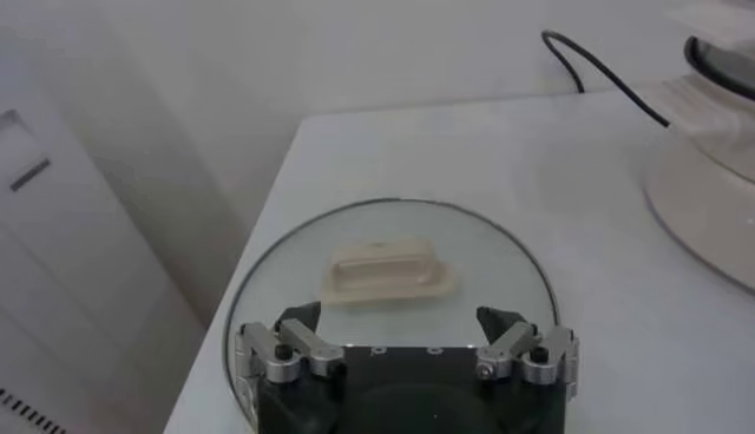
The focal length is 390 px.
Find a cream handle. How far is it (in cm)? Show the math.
Location: (386, 270)
Edges: (323, 277), (447, 264)
Span in pixels = sqrt((447 - 323)^2 + (277 - 264)^2) = 125 px
Real span ≈ 10.3 cm
Distance = focal length * real span / span in pixels = 390 * 10.3 / 125 = 32.1 cm
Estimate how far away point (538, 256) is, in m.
0.37
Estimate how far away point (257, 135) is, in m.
0.69
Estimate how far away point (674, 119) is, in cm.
29.7
